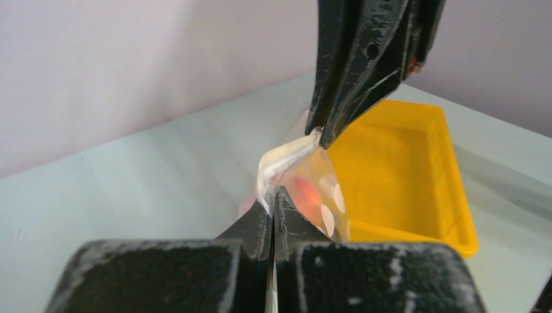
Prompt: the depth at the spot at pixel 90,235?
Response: Approximately 431 mm

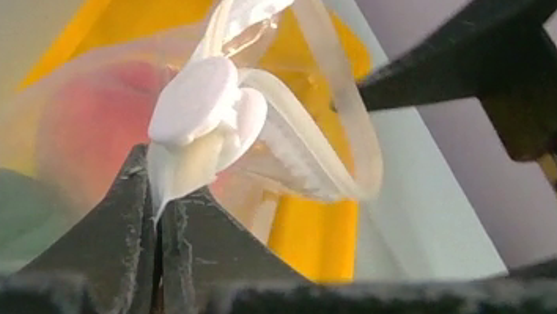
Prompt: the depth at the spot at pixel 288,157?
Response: Approximately 158 mm

